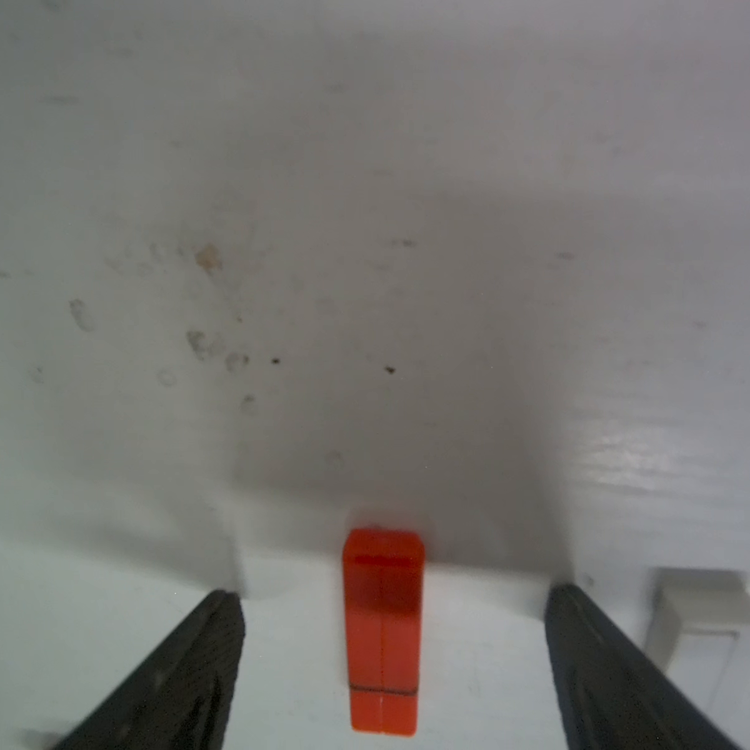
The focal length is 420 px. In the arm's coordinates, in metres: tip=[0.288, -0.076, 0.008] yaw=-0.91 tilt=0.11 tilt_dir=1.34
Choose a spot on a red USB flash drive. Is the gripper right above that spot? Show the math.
Red USB flash drive: pixel (382, 637)
Going straight down, the gripper lands at: (400, 607)
Gap right in the picture ≈ -0.003 m
Gap up in the picture ≈ -0.003 m
Picture right, in the arm's axes = (cos(yaw), sin(yaw)) = (cos(-0.91), sin(-0.91)) = (0.614, -0.790)
Picture up, in the arm's axes = (-sin(yaw), cos(yaw)) = (0.790, 0.614)
Move = gap right · picture right + gap up · picture up = -0.003 · (0.614, -0.790) + (-0.003) · (0.790, 0.614) = (-0.004, 0.001) m
New position = tip + move = (0.288, -0.076) + (-0.004, 0.001) = (0.284, -0.075) m
Length of the move = √((-0.004)² + 0.001²) = 0.004 m
Lined up (within 0.02 m)? 0.004 < 0.02, so yes
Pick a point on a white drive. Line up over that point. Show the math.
White drive: pixel (707, 617)
Going straight down, the gripper lands at: (400, 607)
Gap right in the picture ≈ 0.062 m
Gap up in the picture ≈ 0.008 m, ignoring height (the point only appears below the landing spot because of the viewpoint)
Picture right, in the arm's axes = (cos(yaw), sin(yaw)) = (cos(-0.91), sin(-0.91)) = (0.614, -0.790)
Picture up, in the arm's axes = (-sin(yaw), cos(yaw)) = (0.790, 0.614)
Move = gap right · picture right + gap up · picture up = 0.062 · (0.614, -0.790) + 0.008 · (0.790, 0.614) = (0.044, -0.044) m
New position = tip + move = (0.288, -0.076) + (0.044, -0.044) = (0.332, -0.120) m
Length of the move = √(0.044² + (-0.044)²) = 0.062 m
Already lined up (within 0.02 m)? 0.062 ≥ 0.02, so no
